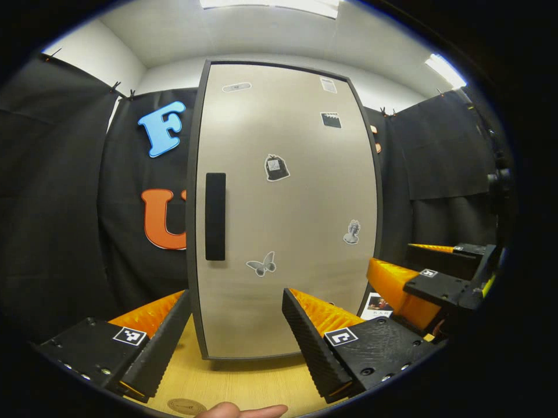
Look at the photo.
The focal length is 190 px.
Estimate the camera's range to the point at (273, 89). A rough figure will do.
32 centimetres
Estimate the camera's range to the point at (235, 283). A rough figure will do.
28 centimetres
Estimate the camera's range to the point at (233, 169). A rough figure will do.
29 centimetres
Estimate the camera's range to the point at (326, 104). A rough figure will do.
35 centimetres
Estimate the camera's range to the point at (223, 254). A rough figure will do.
26 centimetres
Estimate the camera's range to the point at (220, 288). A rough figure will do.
28 centimetres
